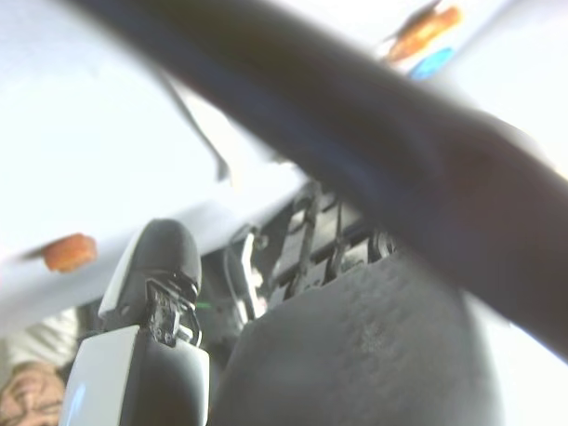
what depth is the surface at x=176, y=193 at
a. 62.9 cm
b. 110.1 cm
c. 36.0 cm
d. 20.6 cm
c
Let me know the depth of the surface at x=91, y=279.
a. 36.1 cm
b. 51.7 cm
b
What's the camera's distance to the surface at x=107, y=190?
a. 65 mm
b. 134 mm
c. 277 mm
c
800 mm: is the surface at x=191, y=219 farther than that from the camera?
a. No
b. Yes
a
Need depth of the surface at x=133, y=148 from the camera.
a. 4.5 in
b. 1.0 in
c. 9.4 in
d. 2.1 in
c
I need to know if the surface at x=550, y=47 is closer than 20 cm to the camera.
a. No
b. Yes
a
